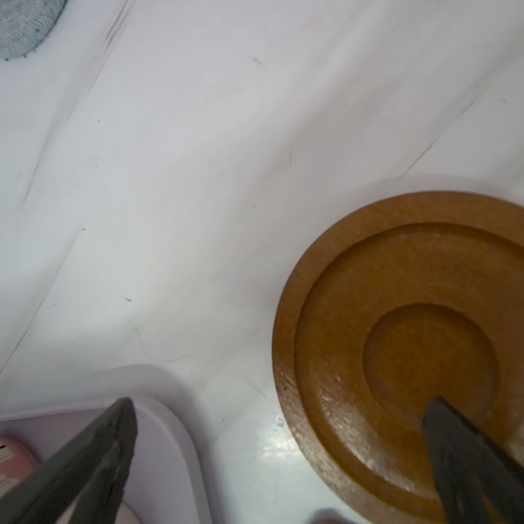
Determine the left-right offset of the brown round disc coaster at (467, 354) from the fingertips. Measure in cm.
About 6.4 cm right.
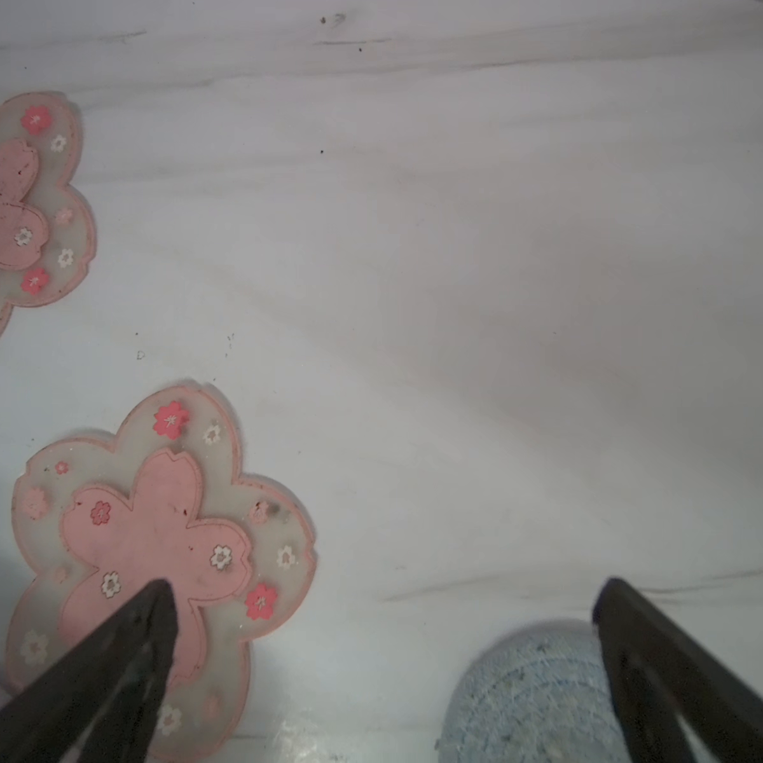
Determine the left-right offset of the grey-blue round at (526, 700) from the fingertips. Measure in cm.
About 6.2 cm right.
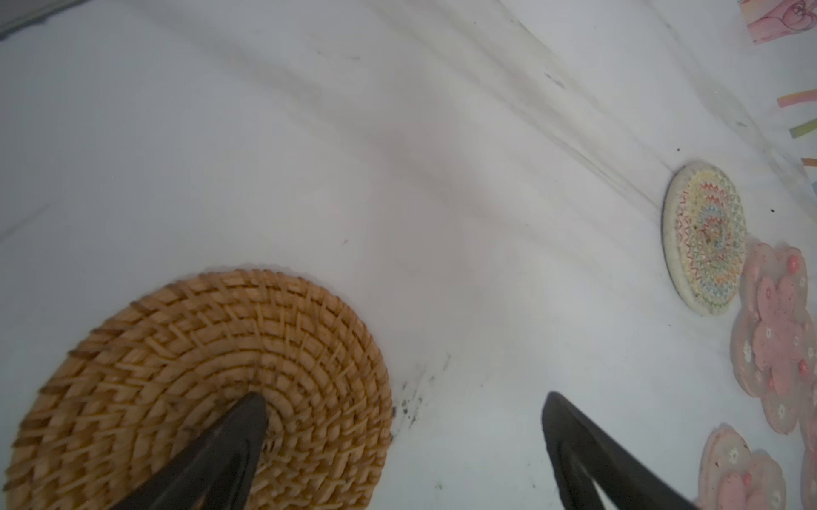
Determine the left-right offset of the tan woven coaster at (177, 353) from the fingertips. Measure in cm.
About 7.1 cm left.
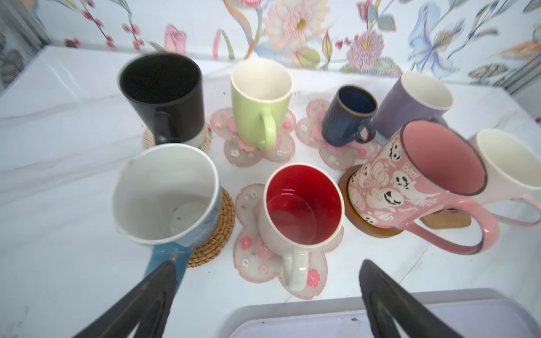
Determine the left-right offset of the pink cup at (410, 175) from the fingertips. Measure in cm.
About 14.0 cm right.
